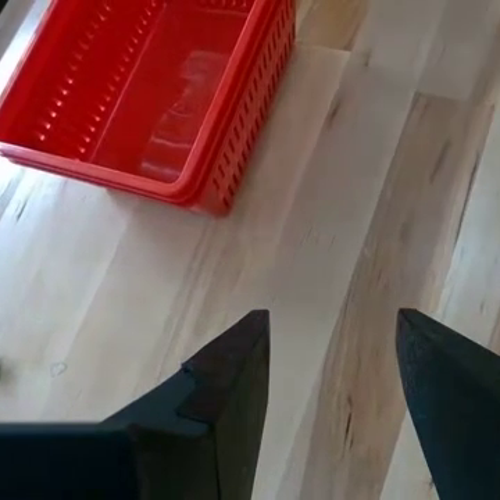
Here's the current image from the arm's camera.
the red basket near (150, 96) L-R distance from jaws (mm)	100 left
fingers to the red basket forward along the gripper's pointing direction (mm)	193
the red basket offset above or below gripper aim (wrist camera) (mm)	52 up
